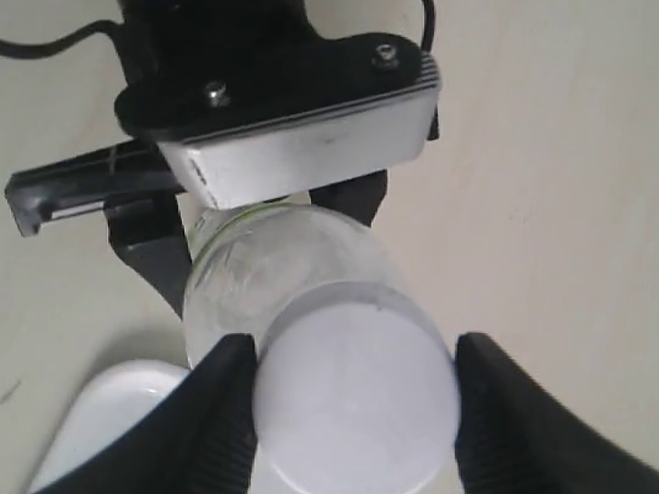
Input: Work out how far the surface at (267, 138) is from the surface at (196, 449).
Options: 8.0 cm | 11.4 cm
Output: 8.0 cm
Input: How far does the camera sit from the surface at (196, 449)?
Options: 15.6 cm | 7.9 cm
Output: 7.9 cm
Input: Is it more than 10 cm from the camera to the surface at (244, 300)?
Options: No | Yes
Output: Yes
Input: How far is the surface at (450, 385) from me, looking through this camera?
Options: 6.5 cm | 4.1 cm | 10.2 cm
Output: 10.2 cm
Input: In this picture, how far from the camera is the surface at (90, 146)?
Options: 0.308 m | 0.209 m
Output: 0.308 m
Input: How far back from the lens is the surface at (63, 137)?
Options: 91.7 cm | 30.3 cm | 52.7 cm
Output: 30.3 cm
